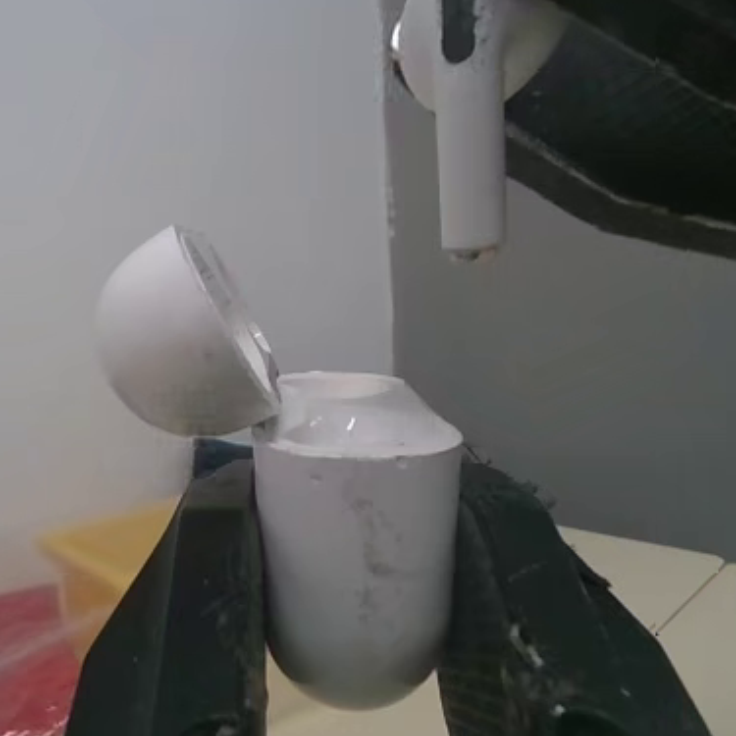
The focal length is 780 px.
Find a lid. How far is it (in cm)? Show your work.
Location: (185, 356)
Endpoints: (127, 255), (228, 433)
Apparent size = √((228 − 127)² + (433 − 255)²) = 205 px
Physical size ≈ 2.0 cm
Depth = focal length × physical size / apparent size = 780 × 2.0 / 205 = 7.6 cm
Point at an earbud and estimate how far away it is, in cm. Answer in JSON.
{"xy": [472, 34], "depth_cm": 7.2}
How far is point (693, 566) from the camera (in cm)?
61.2
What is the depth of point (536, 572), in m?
0.068
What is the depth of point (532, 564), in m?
0.069
